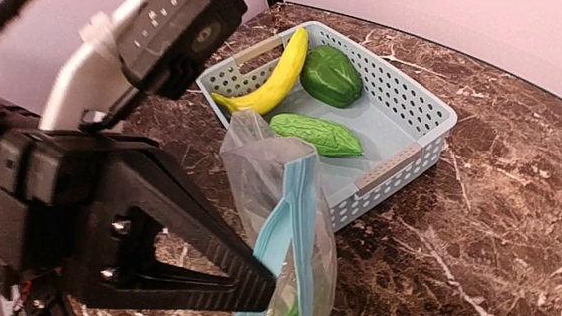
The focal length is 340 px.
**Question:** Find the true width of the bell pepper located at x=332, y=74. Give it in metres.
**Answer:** 0.086 m

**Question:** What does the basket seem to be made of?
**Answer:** The basket seems to be made of plastic.

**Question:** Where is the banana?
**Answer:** The banana is in the basket, next to the green bell pepper.

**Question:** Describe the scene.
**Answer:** A pale blue-grey basket sits on a brown marbled surface, holding a yellow banana, a green bell pepper and a bumpy green vegetable. In front of it, a black gripper is at a clear bag with a light-blue strip along its edge. A pale wall or panel is visible in the background.

